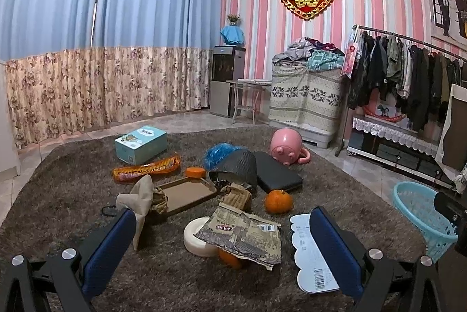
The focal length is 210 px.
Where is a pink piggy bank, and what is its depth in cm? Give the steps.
Location: (286, 146)
Opposite edges: (277, 130), (295, 164)
Size in the image = sqrt((295 - 277)^2 + (164 - 130)^2) = 38 px
True size: about 9.3 cm
Depth = focal length * true size / size in the image = 210 * 9.3 / 38 = 51.4 cm
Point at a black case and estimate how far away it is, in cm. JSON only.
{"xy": [276, 172], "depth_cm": 42.1}
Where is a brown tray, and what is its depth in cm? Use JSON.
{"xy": [187, 194], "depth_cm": 36.3}
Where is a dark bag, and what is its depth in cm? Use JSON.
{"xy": [236, 169], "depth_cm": 36.4}
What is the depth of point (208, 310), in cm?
16.8
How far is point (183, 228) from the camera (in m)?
0.284
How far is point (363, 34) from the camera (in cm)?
149.2
